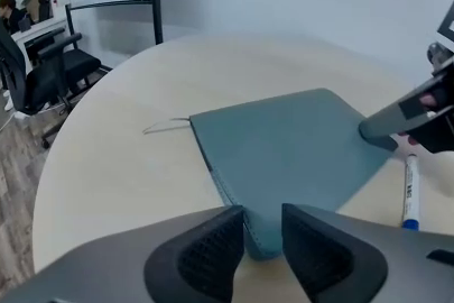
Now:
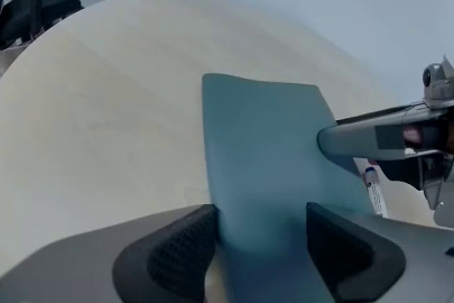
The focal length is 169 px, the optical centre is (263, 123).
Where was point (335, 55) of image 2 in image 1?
[348, 58]
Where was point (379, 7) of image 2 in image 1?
[376, 1]
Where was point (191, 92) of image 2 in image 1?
hidden
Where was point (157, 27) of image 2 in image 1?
[189, 72]
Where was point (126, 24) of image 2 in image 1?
[161, 74]
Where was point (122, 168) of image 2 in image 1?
[199, 194]
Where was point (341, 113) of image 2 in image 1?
[369, 112]
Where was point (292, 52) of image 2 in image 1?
[309, 67]
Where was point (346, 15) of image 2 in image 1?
[348, 17]
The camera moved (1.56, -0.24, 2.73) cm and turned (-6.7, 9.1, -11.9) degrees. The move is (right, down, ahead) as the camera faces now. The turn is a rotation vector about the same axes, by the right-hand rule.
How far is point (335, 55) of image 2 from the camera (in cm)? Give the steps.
Same point in image 1: (348, 58)
Lens distortion: too large to triangulate
Depth ≈ 53.0 cm
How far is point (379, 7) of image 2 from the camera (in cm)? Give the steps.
Same point in image 1: (376, 1)
Lens distortion: too large to triangulate
Depth ≈ 52.5 cm
